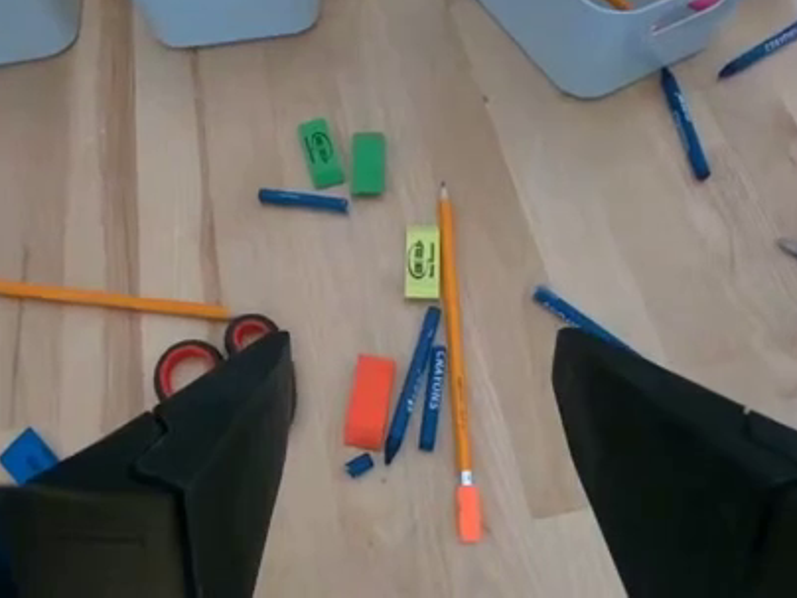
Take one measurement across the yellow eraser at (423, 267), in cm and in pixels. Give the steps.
True size ≈ 4.5 cm
Endpoints: (423, 225), (423, 299)
Apparent size = 299 - 225 = 74 px
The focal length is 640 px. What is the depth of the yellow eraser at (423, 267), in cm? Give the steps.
Distance from the camera = focal length · true size / apparent size = 640 · 4.5 / 74 = 38.9 cm
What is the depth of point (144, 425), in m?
0.07
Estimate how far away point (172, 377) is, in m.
0.35
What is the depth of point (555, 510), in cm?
30.9
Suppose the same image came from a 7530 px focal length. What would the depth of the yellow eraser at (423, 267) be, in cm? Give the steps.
Distance from the camera = focal length · true size / apparent size = 7530 · 4.5 / 74 = 457.9 cm
